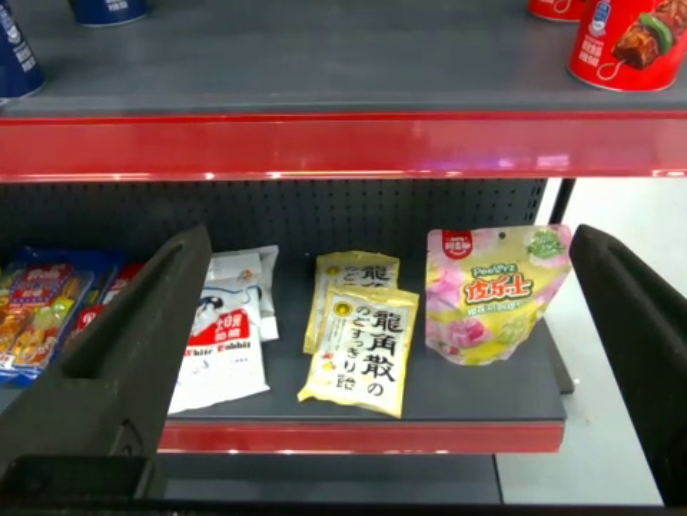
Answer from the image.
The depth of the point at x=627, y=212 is 63.8 inches.
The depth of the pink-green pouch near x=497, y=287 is 21.8 inches.
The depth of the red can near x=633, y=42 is 10.6 inches.
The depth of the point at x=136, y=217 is 29.3 inches.
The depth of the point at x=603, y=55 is 11.1 inches.
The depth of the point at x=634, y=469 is 39.9 inches.
